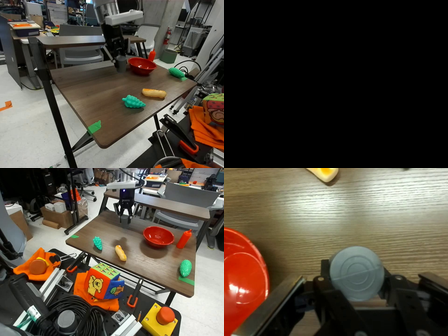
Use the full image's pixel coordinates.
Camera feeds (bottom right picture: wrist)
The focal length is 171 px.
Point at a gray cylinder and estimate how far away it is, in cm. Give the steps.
Pixel: (357, 273)
Endpoints: (344, 248), (369, 299)
Span in the image = sqrt((369 - 344)**2 + (299 - 248)**2) = 57 px
Physical span ~ 4.4 cm
Depth = focal length * physical span / span in the image = 171 * 4.4 / 57 = 13.2 cm
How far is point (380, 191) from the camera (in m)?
0.24
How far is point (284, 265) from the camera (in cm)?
27.0
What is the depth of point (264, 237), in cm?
27.8
